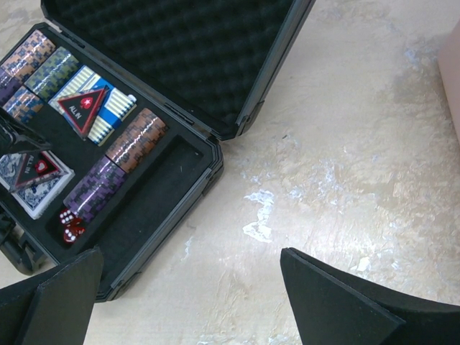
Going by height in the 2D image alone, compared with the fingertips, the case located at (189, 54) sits higher.
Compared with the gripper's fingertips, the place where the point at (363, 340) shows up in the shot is lower.
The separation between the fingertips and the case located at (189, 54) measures 10 inches.
